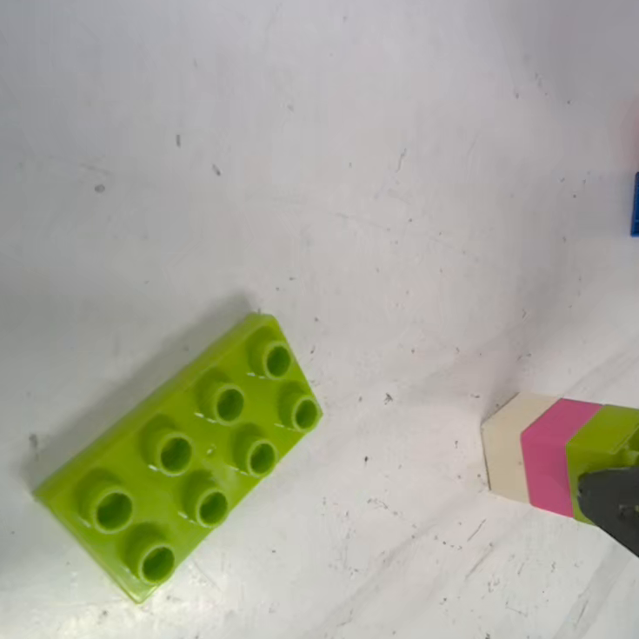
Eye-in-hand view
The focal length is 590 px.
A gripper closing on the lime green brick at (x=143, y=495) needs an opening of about 32 mm.
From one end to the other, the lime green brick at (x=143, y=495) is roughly 61 mm.
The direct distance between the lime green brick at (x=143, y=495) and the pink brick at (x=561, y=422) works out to 157 mm.
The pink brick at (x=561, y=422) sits 227 mm from the camera.
